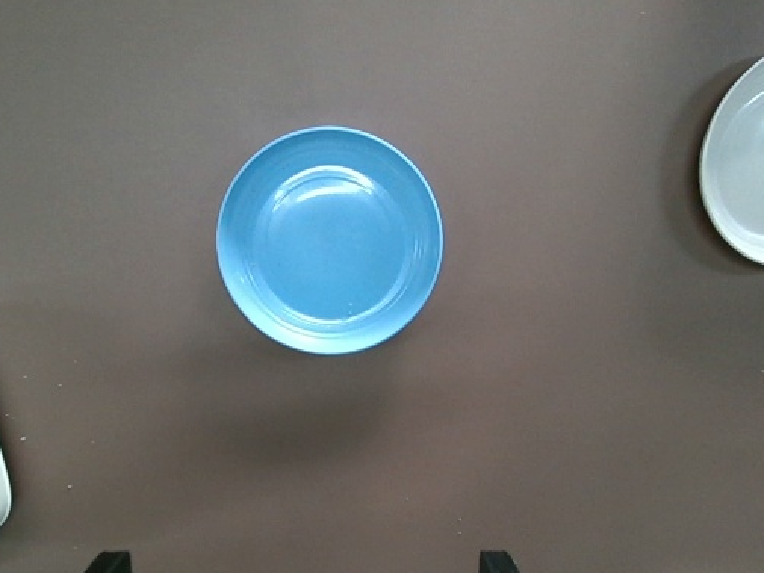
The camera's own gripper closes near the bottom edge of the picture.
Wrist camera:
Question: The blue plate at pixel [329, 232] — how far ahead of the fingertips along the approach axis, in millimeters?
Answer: 381 mm.

